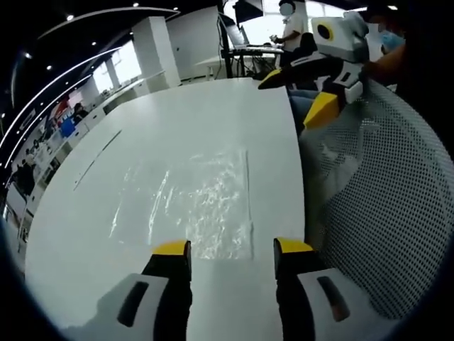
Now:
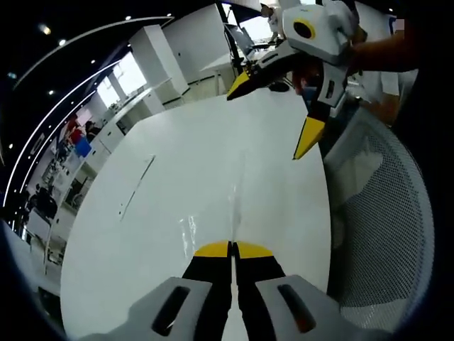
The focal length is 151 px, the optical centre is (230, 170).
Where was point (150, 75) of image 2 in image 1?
[145, 66]
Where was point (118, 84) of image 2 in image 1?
[114, 71]
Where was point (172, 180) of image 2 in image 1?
[127, 149]
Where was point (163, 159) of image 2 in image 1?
[127, 131]
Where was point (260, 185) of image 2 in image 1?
[213, 153]
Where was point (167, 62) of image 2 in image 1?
[164, 56]
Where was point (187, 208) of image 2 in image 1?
[129, 175]
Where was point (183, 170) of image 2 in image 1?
[140, 139]
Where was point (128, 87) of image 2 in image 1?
[122, 76]
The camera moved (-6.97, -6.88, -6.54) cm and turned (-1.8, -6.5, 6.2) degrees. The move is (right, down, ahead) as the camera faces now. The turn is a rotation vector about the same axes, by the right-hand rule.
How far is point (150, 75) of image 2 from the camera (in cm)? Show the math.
Match in image 1: (145, 66)
Lens distortion: too large to triangulate
Depth by eye ~ 342.0 cm
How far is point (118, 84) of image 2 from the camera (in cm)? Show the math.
Match in image 1: (114, 71)
Lens distortion: too large to triangulate
Depth by eye ~ 376.6 cm
